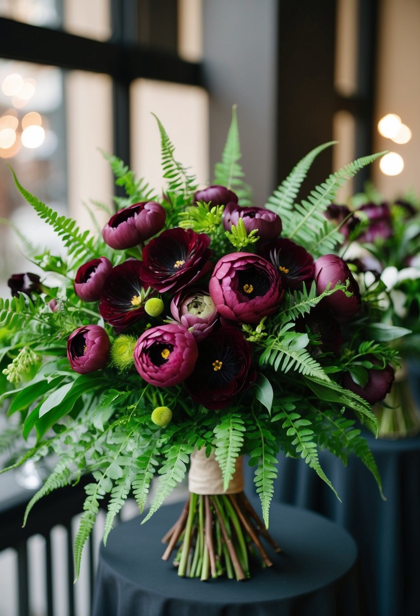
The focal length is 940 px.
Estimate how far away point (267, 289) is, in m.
0.94
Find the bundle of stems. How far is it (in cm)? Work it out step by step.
Position in the image: (217, 538)
Edges: (162, 541), (268, 533)
Size in pixels = √((268 − 162)² + (541 − 533)²) = 106 px
True size ≈ 12.0 cm
Distance = focal length × true size ÷ size in pixels = 940 × 12.0 ÷ 106 = 106.4 cm
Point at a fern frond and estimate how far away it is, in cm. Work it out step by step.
Position in the image: (232, 164)
Edges: (232, 107), (240, 204)
Size in pixels = √((240 − 232)² + (204 − 107)²) = 97 px
True size ≈ 11.3 cm
Distance = focal length × true size ÷ size in pixels = 940 × 11.3 ÷ 97 = 109.5 cm
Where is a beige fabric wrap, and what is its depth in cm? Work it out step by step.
Position in the image: (212, 475)
Edges: (189, 468), (243, 484)
Size in pixels = √((243 − 189)² + (484 − 468)²) = 56 px
True size ≈ 6.2 cm
Distance = focal length × true size ÷ size in pixels = 940 × 6.2 ÷ 56 = 104.1 cm
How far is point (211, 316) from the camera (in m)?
0.94
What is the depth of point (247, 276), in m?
0.95
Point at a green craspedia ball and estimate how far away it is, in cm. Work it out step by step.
Position in the image: (123, 351)
Edges: (119, 370), (126, 334)
Size in pixels = √((126 − 119)² + (370 − 334)²) = 37 px
True size ≈ 3.7 cm
Distance = focal length × true size ÷ size in pixels = 940 × 3.7 ÷ 37 = 94.0 cm
